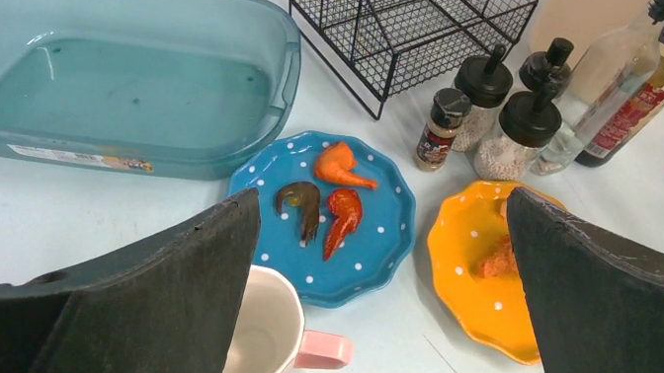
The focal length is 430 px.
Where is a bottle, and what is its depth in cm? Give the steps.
Location: (621, 58)
Edge pixels: (604, 34), (650, 76)
Apparent size = sqrt((650 - 604)^2 + (76 - 34)^2) = 62 px
True size ≈ 6.3 cm
Distance = focal length * true size / apparent size = 430 * 6.3 / 62 = 43.7 cm
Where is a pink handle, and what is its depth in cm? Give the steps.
Location: (324, 352)
Edge pixels: (299, 349), (352, 349)
Apparent size = 352 - 299 = 53 px
True size ≈ 3.6 cm
Distance = focal length * true size / apparent size = 430 * 3.6 / 53 = 29.2 cm
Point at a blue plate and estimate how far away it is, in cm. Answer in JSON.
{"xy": [359, 268], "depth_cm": 42.0}
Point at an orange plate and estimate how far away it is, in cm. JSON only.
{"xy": [484, 302], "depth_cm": 42.2}
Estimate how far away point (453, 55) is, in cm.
65.3
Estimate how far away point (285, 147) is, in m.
0.478
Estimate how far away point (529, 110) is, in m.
0.451
